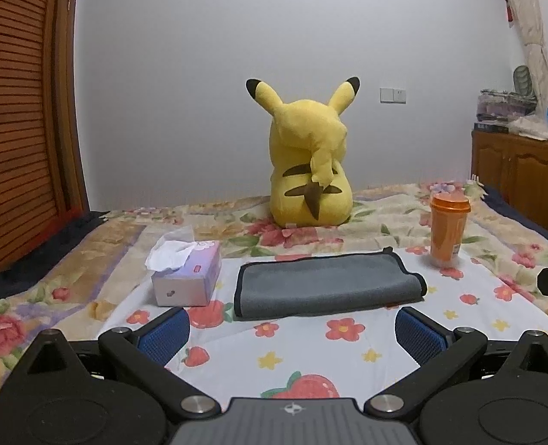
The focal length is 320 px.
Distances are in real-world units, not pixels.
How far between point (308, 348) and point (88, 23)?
2255 millimetres

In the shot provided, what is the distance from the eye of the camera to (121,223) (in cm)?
94.3

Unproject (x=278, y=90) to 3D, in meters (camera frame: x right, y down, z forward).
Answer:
(0.018, -0.763, 1.749)

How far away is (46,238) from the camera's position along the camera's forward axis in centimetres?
72.5

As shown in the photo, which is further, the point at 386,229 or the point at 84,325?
the point at 386,229

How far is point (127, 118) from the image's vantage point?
1750mm

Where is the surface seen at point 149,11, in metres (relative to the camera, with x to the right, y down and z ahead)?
(-0.783, -1.295, 1.546)

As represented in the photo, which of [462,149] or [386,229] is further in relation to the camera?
[462,149]

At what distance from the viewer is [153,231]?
0.907m

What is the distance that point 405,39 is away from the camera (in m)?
1.639

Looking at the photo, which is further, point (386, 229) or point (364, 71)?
point (364, 71)

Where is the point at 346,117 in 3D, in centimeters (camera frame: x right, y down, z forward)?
(42.7, -63.0, 180.7)

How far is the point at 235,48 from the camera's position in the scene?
1.658 meters

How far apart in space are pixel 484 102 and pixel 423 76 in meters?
0.447

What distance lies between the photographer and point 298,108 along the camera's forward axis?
2.672 feet

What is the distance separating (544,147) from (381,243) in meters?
1.233

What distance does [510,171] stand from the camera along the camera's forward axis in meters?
1.463

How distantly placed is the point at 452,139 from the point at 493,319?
1.824 m

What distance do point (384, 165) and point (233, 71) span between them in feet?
3.548

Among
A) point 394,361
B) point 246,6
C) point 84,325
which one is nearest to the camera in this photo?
point 394,361

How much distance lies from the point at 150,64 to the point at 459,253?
6.100ft

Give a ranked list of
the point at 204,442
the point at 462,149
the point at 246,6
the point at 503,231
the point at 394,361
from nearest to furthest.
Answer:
the point at 204,442, the point at 394,361, the point at 503,231, the point at 246,6, the point at 462,149

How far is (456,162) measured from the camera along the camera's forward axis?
6.188 feet
